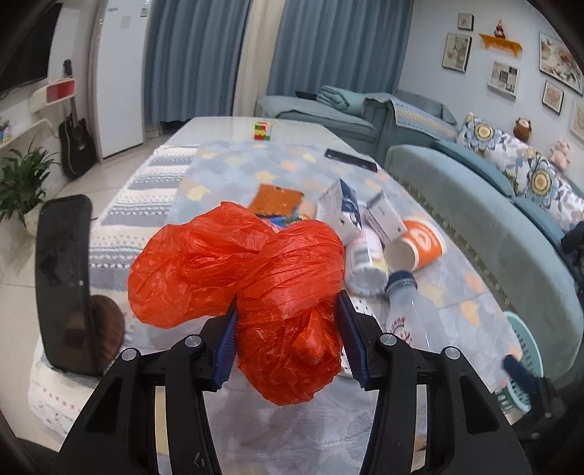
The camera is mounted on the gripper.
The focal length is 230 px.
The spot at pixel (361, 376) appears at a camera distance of 65 mm.
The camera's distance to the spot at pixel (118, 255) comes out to 237 mm.
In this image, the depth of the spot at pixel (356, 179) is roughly 534 mm.
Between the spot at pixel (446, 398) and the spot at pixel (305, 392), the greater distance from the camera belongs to the spot at pixel (305, 392).
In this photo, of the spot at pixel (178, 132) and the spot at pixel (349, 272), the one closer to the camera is the spot at pixel (349, 272).
